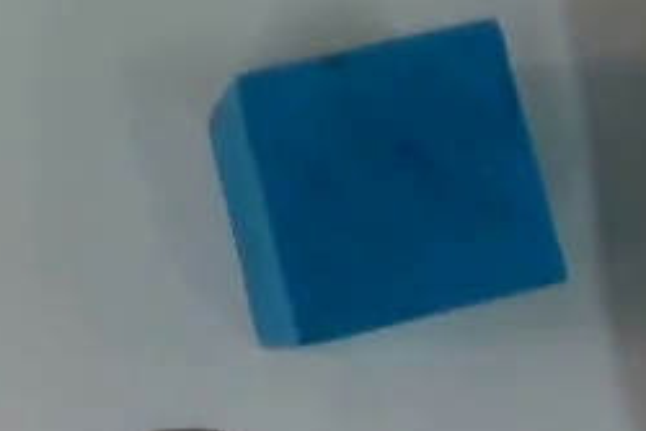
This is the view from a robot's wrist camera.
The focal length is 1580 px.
Would the blue cube go between two walls 130 millimetres apart? Format: JSON
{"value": true}

Need depth of the blue cube from the camera. Measure in mm. Roughly is fine. Format: JSON
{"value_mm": 273}

